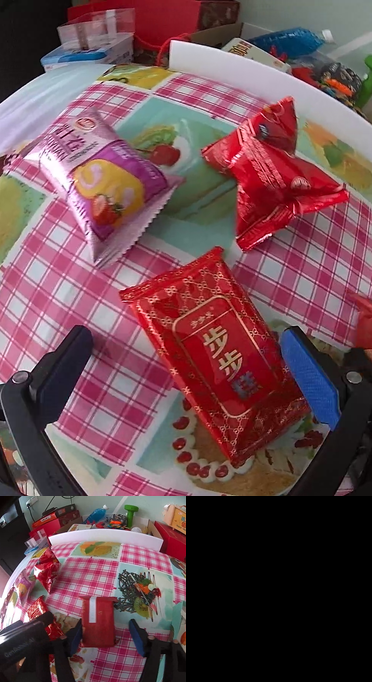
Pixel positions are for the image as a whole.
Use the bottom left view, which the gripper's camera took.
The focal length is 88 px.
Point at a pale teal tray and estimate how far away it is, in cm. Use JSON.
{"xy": [176, 610], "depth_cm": 11.2}
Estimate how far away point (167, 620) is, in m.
0.122
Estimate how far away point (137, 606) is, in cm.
13.5
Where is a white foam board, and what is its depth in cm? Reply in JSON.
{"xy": [104, 537], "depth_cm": 21.5}
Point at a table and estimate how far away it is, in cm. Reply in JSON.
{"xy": [90, 576], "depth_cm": 16.3}
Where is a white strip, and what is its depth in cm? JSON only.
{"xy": [92, 610], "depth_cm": 11.1}
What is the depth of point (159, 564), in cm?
16.3
